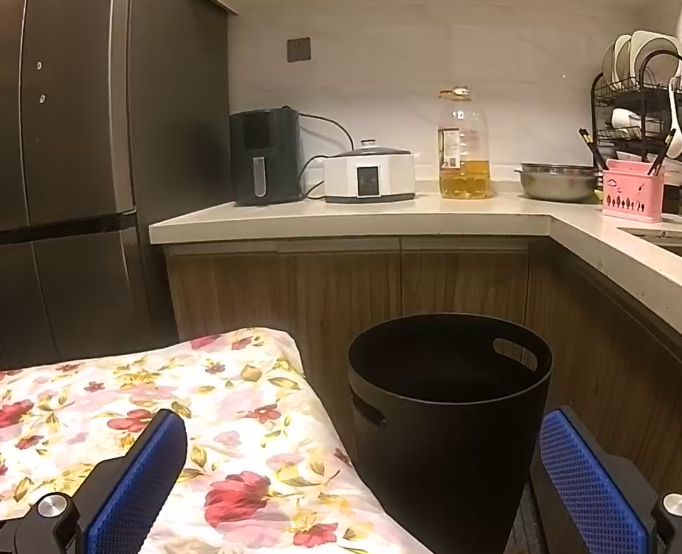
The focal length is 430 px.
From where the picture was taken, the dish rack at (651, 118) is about 92 cm away.
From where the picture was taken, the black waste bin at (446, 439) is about 35 cm away.
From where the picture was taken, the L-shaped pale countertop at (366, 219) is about 95 cm away.
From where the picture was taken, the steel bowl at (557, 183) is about 114 cm away.
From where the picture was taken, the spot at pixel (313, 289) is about 103 cm away.
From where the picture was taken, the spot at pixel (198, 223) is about 102 cm away.
